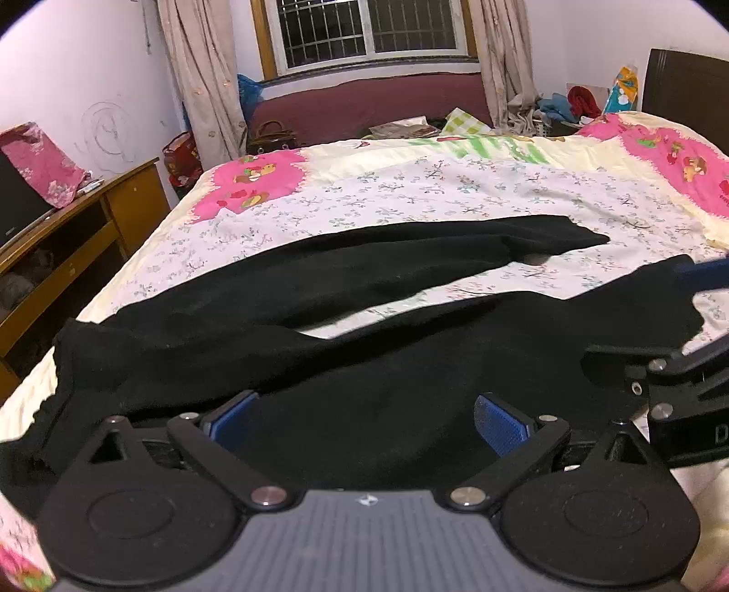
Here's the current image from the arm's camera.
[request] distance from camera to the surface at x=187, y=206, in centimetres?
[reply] 81.6 cm
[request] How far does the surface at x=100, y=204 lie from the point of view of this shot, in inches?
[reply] 33.2 in
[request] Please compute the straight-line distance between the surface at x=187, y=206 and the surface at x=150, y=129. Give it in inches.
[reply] 56.4 in
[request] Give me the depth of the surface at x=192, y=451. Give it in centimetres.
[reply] 7.1 cm
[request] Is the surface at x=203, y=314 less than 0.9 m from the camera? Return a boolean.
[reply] true
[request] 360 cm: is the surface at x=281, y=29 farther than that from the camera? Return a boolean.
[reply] false
